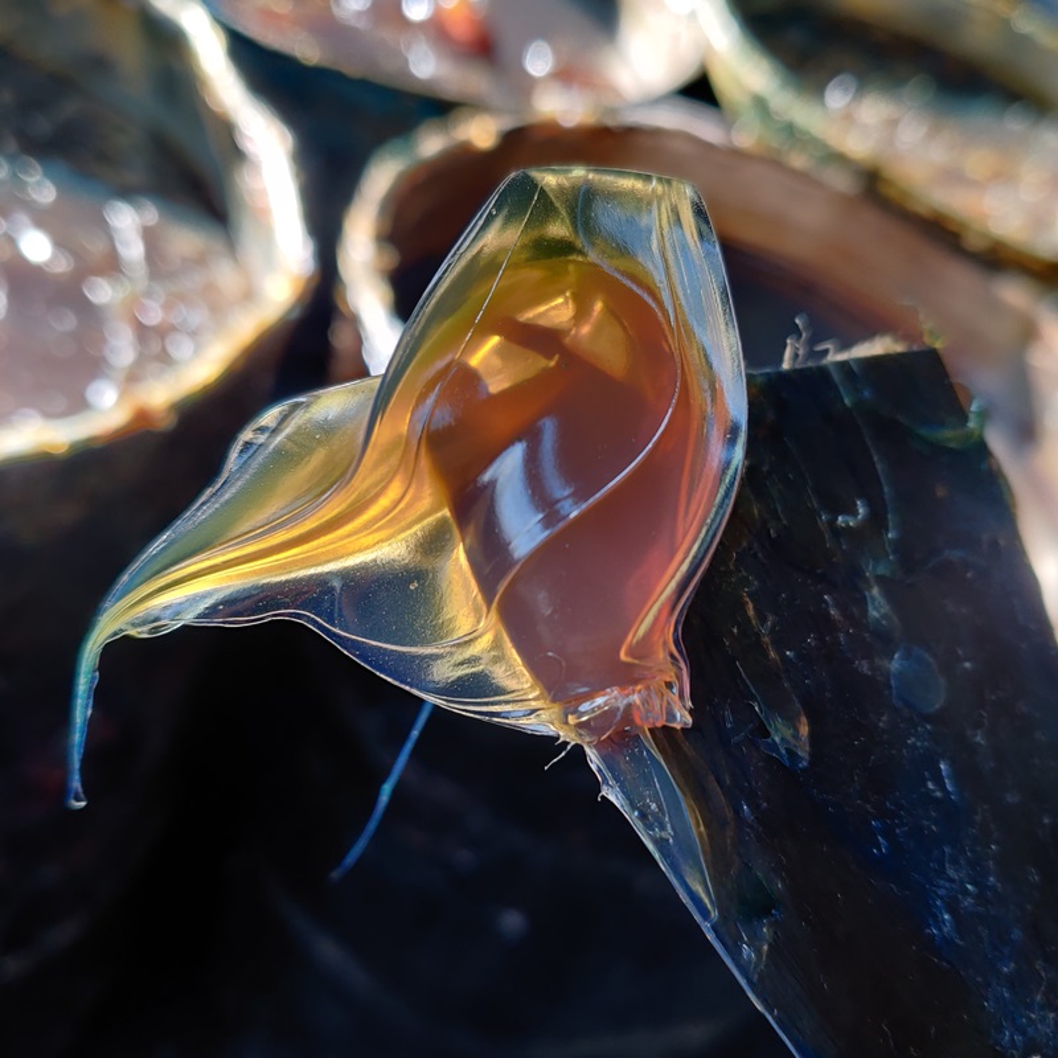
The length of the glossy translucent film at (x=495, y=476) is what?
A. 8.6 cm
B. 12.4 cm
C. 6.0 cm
C. 6.0 cm
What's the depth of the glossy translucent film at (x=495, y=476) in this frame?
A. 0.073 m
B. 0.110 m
B. 0.110 m
